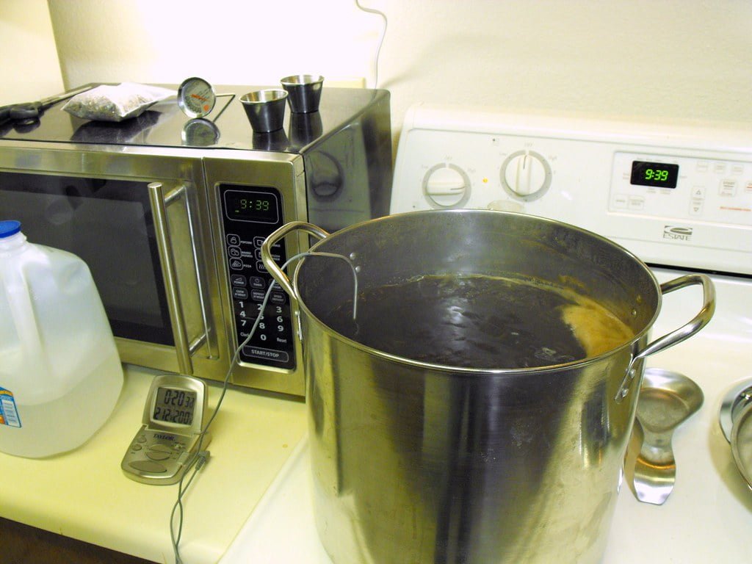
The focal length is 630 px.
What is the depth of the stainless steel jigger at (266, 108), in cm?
78.4
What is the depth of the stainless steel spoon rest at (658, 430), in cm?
72.9
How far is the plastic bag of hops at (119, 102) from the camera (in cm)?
86.9
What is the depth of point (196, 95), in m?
0.86
